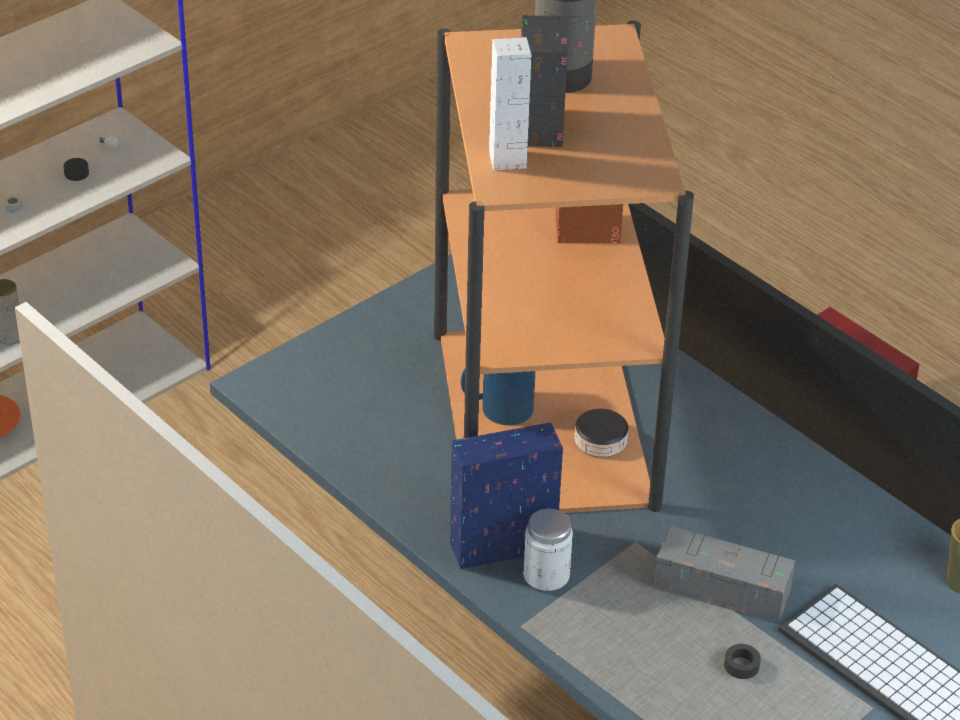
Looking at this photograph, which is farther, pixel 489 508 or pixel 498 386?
pixel 498 386

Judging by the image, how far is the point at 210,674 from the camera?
3.37 metres

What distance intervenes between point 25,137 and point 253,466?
3.040 ft

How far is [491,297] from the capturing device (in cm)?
339.9

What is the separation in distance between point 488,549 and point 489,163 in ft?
1.99

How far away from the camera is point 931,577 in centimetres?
340.0

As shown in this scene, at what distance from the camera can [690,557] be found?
3325 millimetres

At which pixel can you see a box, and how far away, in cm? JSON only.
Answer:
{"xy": [501, 491], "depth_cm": 330.8}

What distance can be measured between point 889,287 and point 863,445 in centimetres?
163.5

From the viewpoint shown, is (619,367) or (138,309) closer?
(619,367)

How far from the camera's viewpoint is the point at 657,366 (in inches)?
147.92

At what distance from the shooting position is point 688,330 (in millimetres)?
3853

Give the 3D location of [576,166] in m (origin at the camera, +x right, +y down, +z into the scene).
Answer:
(0.136, -0.272, 3.152)

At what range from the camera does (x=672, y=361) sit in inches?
129.61

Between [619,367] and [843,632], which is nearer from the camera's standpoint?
[843,632]

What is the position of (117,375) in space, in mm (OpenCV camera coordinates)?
(-791, 34, 4894)

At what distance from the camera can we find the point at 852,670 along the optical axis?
10.606 feet

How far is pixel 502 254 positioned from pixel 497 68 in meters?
0.51
